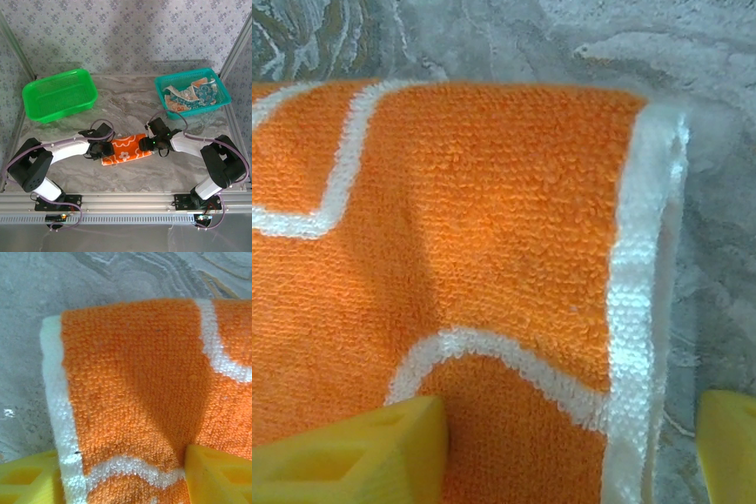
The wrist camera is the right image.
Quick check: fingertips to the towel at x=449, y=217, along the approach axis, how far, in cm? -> approx. 1.1 cm
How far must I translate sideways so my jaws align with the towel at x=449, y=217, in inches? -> 0.9 in left
